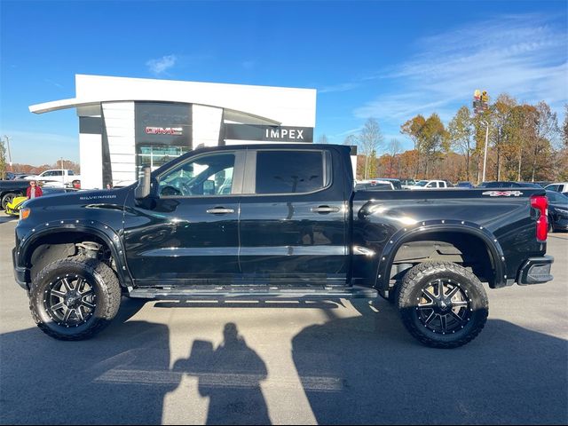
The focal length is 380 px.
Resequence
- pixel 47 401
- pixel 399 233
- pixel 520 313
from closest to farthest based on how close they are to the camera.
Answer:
pixel 47 401
pixel 399 233
pixel 520 313

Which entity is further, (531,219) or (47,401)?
(531,219)

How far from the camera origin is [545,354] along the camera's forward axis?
3.78 metres

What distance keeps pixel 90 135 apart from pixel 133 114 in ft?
8.99

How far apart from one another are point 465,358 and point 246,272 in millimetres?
2377

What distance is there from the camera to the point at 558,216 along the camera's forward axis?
13469 mm

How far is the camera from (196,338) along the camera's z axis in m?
4.12

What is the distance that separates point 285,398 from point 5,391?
7.42 ft

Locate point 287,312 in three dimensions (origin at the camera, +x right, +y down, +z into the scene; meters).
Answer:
(0.04, 1.31, 4.94)

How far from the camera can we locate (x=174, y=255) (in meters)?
4.04

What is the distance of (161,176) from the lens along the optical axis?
420 centimetres

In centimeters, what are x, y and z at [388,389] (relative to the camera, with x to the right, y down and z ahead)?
(87, 147, 313)

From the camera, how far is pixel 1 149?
38.8 meters

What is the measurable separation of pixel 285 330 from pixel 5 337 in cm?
306

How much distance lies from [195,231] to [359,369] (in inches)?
84.1

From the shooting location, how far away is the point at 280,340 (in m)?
4.09

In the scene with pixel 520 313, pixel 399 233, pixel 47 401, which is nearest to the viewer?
pixel 47 401

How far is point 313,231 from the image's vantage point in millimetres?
4016

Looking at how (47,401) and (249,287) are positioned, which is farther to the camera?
(249,287)

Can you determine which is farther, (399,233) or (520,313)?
(520,313)

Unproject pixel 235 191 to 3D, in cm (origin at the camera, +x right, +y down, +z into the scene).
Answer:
(-54, -24, 416)

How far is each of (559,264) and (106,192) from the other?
30.1ft

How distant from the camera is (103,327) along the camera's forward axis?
4086 mm
